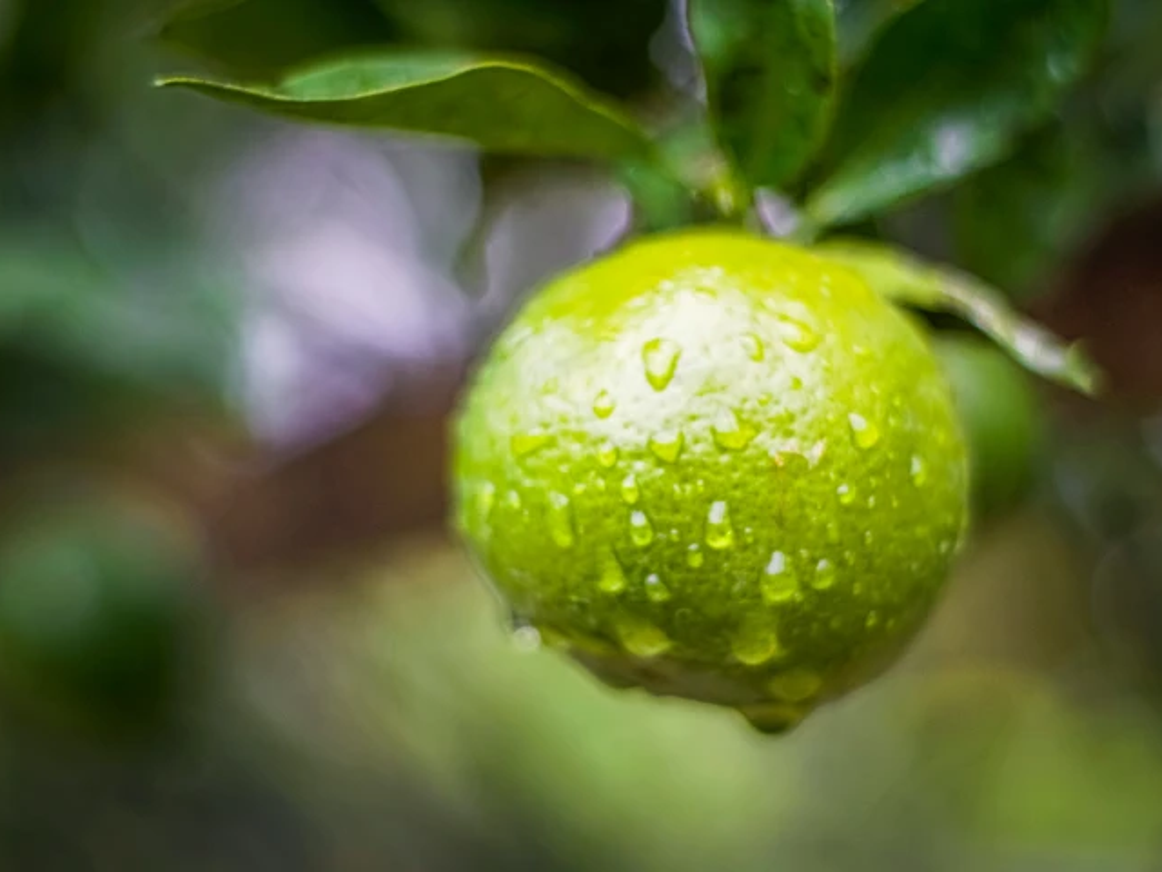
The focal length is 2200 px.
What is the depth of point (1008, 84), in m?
0.214
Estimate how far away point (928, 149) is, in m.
0.215
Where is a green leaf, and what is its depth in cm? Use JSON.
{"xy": [447, 104], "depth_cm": 19.2}
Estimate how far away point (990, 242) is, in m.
0.246
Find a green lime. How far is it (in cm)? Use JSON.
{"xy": [714, 475], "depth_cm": 18.8}
